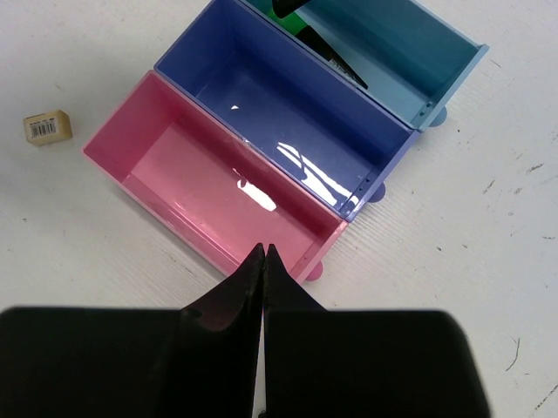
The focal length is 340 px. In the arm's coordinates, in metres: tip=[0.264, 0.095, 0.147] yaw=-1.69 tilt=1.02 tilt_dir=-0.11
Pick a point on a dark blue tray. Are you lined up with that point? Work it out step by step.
Dark blue tray: at (279, 97)
Where the gripper would land, going straight down: (273, 255)
Offset right in the image ≈ 0.004 m
Offset up in the image ≈ 0.135 m
Image right, in the arm's axes = (cos(yaw), sin(yaw)) = (cos(-1.69), sin(-1.69)) = (-0.119, -0.993)
Image up, in the arm's axes = (-sin(yaw), cos(yaw)) = (0.993, -0.119)
Move = offset right × image right + offset up × image up = 0.004 × (-0.119, -0.993) + 0.135 × (0.993, -0.119) = (0.134, -0.020) m
Goal = tip + move = (0.264, 0.095) + (0.134, -0.020) = (0.398, 0.075) m
Length of the move = √(0.134² + (-0.020)²) = 0.135 m
Lined up (within 0.02 m)? 0.135 ≥ 0.02, so no
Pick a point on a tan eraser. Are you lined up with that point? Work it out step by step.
Tan eraser: at (48, 128)
Where the gripper would land, going straight down: (273, 255)
Offset right in the image ≈ -0.192 m
Offset up in the image ≈ 0.105 m
Image right, in the arm's axes = (cos(yaw), sin(yaw)) = (cos(-1.69), sin(-1.69)) = (-0.119, -0.993)
Image up, in the arm's axes = (-sin(yaw), cos(yaw)) = (0.993, -0.119)
Move = offset right × image right + offset up × image up = -0.192 × (-0.119, -0.993) + 0.105 × (0.993, -0.119) = (0.127, 0.178) m
Goal = tip + move = (0.264, 0.095) + (0.127, 0.178) = (0.391, 0.273) m
Length of the move = √(0.127² + 0.178²) = 0.219 m
Lined up (within 0.02 m)? 0.219 ≥ 0.02, so no
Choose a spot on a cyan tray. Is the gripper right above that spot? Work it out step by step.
Cyan tray: at (397, 44)
Where the gripper would land, going straight down: (273, 255)
Offset right in the image ≈ 0.098 m
Offset up in the image ≈ 0.168 m
Image right, in the arm's axes = (cos(yaw), sin(yaw)) = (cos(-1.69), sin(-1.69)) = (-0.119, -0.993)
Image up, in the arm's axes = (-sin(yaw), cos(yaw)) = (0.993, -0.119)
Move = offset right × image right + offset up × image up = 0.098 × (-0.119, -0.993) + 0.168 × (0.993, -0.119) = (0.155, -0.117) m
Goal = tip + move = (0.264, 0.095) + (0.155, -0.117) = (0.419, -0.022) m
Length of the move = √(0.155² + (-0.117)²) = 0.194 m
Lined up (within 0.02 m)? 0.194 ≥ 0.02, so no
